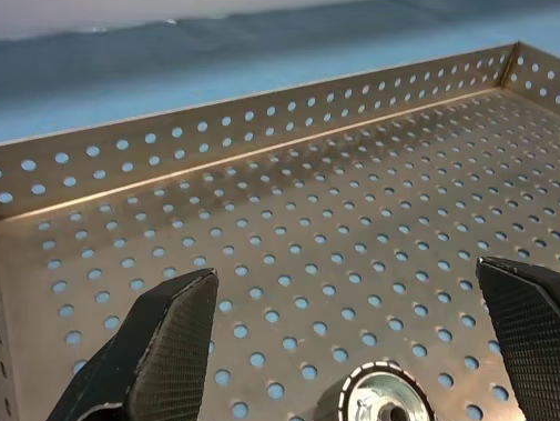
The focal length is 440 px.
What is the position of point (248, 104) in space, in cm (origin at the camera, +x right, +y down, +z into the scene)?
(-1.9, -6.4, 27.1)

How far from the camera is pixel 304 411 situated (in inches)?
6.33

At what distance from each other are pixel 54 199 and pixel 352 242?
157 millimetres

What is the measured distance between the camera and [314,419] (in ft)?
0.517

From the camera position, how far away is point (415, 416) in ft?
0.484

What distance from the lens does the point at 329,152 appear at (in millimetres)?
286

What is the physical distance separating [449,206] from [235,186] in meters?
0.127

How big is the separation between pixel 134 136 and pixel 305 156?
4.04 inches

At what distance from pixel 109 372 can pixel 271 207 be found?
182 mm

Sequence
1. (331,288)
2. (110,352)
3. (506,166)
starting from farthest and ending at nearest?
(506,166)
(331,288)
(110,352)

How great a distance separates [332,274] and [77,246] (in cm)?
12.3

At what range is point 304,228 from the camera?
9.20 inches

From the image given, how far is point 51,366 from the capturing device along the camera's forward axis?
6.67 inches

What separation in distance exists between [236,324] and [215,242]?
0.049m

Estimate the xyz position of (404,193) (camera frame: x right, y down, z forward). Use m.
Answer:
(0.075, -0.010, 0.261)

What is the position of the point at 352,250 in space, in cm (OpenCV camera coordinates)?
(3.7, 2.1, 22.4)

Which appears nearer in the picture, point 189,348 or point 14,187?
point 189,348

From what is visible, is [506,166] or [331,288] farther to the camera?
[506,166]

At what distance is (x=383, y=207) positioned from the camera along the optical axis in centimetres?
25.0

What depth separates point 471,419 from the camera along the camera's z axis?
16.1 cm

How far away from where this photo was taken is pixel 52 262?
0.207 meters

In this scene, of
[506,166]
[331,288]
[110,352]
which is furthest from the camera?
[506,166]
